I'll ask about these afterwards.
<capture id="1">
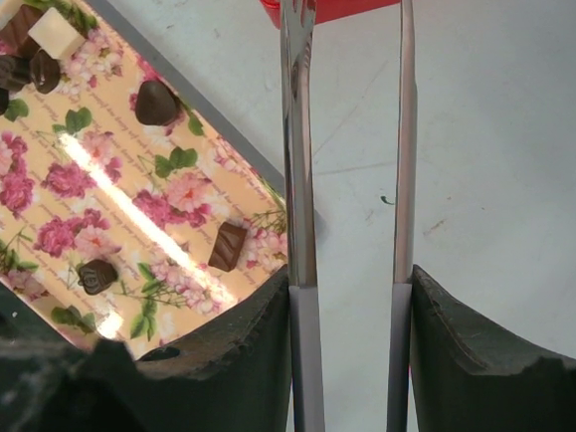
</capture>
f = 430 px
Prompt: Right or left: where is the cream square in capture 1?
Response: left

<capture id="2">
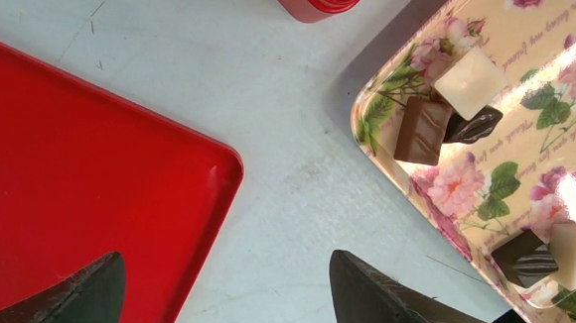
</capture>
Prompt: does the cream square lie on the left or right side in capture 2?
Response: right

